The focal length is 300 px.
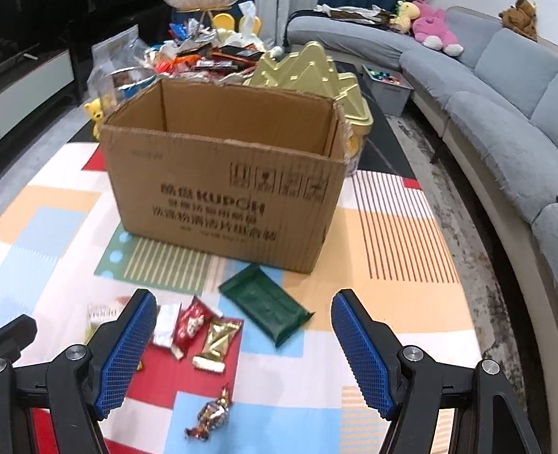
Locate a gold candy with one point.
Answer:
(218, 338)

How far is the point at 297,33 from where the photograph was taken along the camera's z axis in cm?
159.5

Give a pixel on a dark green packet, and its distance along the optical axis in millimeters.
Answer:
(264, 306), 291 millimeters

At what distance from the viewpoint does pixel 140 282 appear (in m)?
0.300

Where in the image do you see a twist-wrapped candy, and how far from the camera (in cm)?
[211, 412], 20.8 cm

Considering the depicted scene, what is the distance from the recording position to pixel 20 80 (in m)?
0.869

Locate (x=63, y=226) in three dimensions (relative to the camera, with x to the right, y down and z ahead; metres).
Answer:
(-0.296, 0.003, 0.333)

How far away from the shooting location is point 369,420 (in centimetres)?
22.8

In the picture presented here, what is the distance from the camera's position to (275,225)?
0.281 metres

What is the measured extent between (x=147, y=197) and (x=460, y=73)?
69.60 inches

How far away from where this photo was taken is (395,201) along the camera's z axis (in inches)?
17.70

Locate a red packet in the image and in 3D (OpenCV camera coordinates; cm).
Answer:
(192, 321), at (-7.9, 8.9, 26.0)

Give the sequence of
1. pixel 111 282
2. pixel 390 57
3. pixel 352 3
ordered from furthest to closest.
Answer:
pixel 352 3, pixel 390 57, pixel 111 282

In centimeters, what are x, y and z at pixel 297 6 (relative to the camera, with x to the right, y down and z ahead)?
(22.2, -188.5, 204.2)

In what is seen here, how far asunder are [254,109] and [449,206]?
1.063 m

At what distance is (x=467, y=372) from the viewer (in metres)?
0.074

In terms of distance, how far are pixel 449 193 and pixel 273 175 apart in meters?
1.210

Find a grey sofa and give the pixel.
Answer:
(529, 111)

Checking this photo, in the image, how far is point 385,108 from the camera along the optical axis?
62.40 inches

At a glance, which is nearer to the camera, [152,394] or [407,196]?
[152,394]

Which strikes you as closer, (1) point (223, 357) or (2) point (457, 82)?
(1) point (223, 357)

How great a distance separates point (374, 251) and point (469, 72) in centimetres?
183.8

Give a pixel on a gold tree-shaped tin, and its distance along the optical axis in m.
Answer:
(310, 77), 0.381 m
